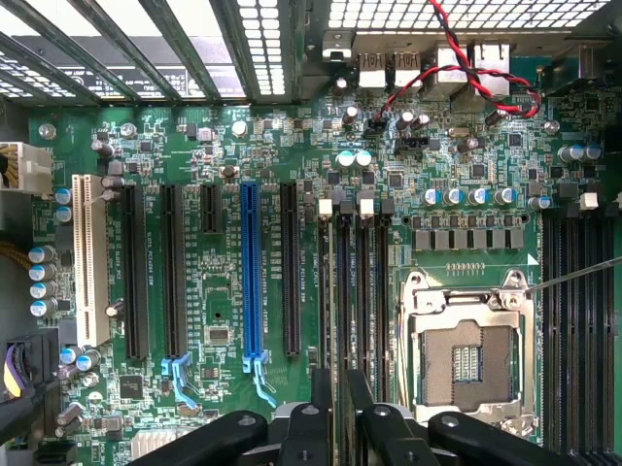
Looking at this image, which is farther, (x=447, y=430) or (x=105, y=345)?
(x=105, y=345)

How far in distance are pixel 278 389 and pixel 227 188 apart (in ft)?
0.37

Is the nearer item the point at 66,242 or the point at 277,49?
the point at 277,49

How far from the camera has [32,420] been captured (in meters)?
0.15

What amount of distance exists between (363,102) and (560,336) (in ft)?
0.56

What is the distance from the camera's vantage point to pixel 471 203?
0.684 ft

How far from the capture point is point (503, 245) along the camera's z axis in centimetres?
20.6

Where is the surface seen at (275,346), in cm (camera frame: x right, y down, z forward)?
(-1.9, 5.9, 20.8)

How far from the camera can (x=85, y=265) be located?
19.0 cm

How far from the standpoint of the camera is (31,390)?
0.16 meters

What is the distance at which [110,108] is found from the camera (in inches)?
7.89

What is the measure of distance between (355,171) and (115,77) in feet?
0.41

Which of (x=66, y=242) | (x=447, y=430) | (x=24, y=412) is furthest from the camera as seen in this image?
(x=66, y=242)

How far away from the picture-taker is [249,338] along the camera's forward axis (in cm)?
19.9

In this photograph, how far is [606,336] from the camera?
0.696 feet

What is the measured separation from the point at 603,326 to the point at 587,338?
0.01 metres

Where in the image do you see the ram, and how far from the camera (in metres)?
(328, 299), 0.207 metres

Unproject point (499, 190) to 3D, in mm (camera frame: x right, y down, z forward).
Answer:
(103, -26, 208)
